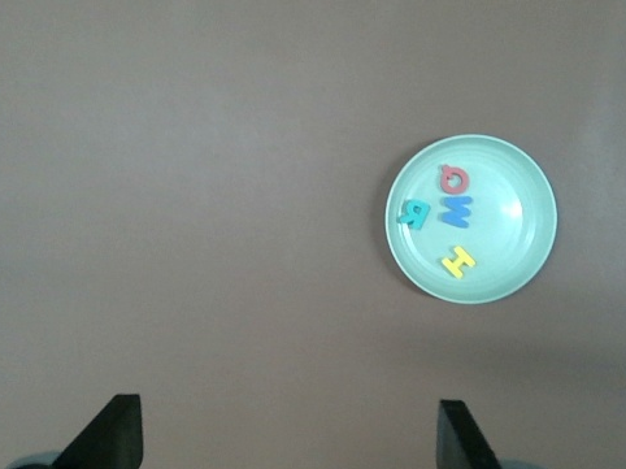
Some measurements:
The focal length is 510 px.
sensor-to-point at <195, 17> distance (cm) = 63.3
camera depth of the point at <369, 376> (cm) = 63.7
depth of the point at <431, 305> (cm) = 62.5
